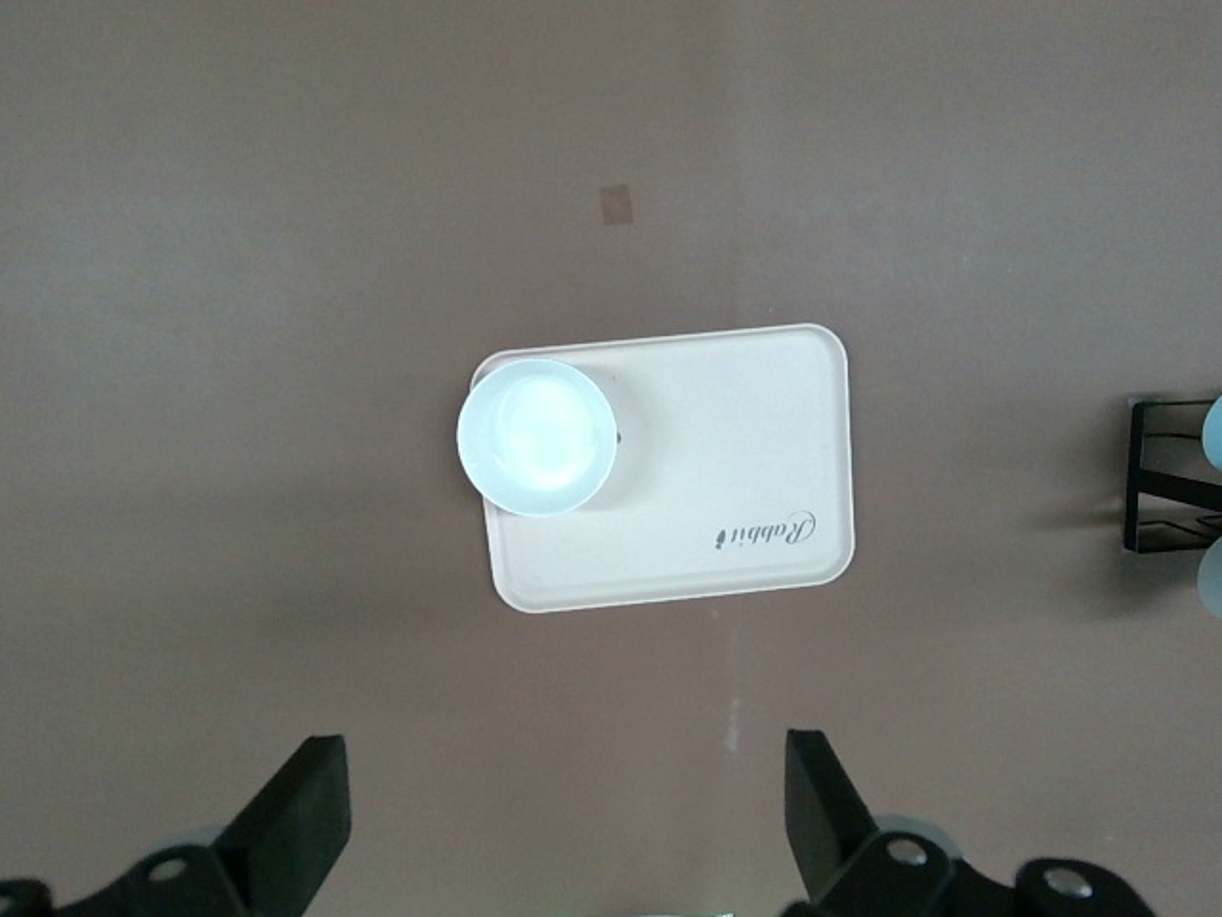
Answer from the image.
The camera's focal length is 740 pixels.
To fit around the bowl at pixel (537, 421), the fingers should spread 0.119 m.
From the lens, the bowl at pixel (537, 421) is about 0.587 m away.
